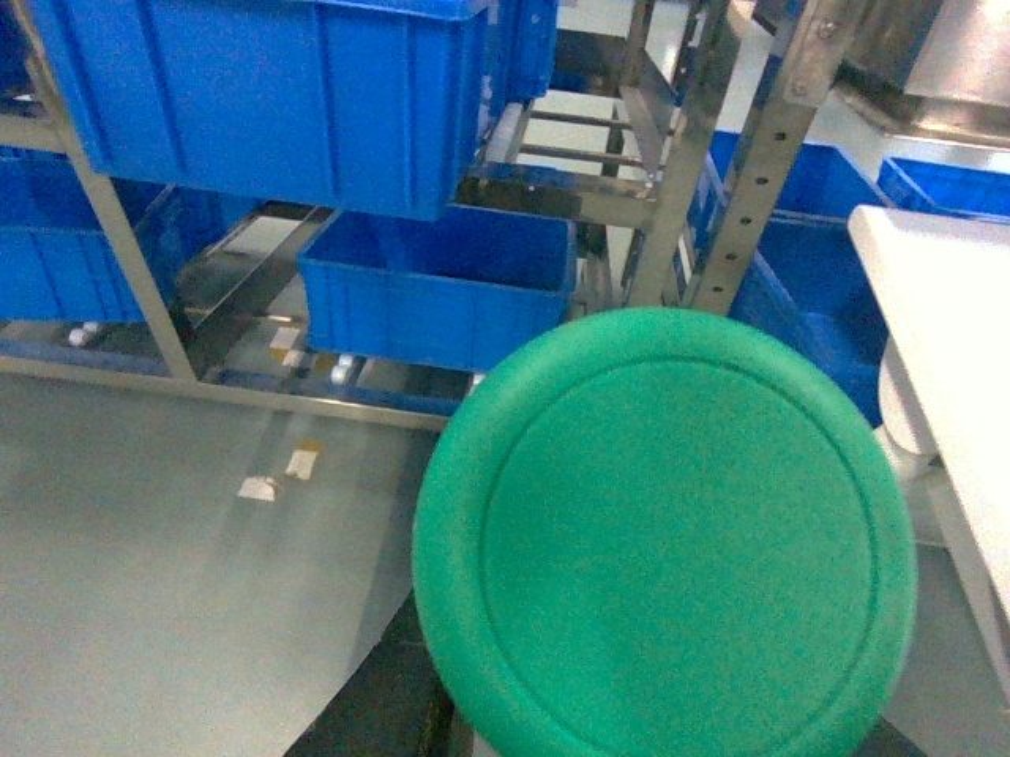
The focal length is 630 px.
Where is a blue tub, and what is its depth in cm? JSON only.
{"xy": [381, 275], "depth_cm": 95.2}
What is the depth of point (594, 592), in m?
0.07
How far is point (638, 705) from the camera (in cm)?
6.4
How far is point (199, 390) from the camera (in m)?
0.98
